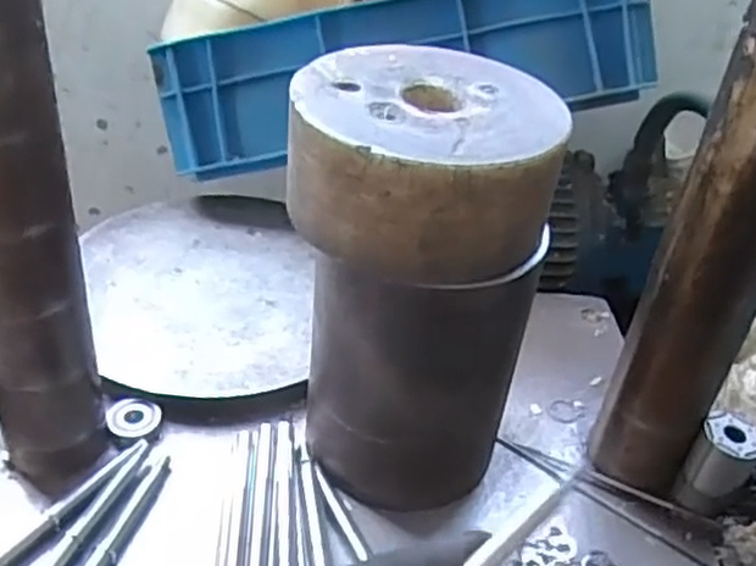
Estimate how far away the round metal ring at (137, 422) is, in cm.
54.2
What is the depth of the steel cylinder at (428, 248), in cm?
48.9
